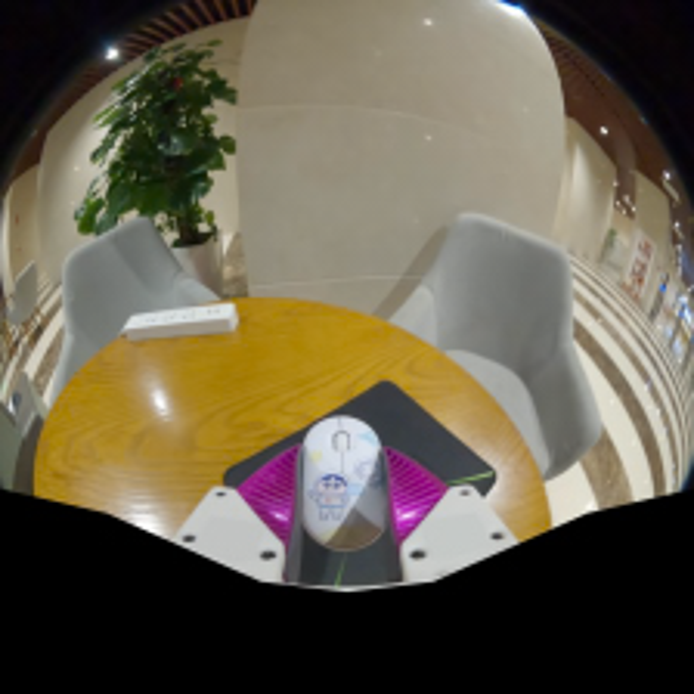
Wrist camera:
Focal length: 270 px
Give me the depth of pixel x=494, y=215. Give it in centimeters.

90.6 cm

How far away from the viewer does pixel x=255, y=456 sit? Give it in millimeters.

269 mm

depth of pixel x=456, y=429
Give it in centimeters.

31.1 cm

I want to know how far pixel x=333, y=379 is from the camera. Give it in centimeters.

36.3 cm

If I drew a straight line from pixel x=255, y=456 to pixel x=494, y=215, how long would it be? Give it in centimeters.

116.0 cm

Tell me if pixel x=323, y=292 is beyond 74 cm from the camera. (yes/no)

yes

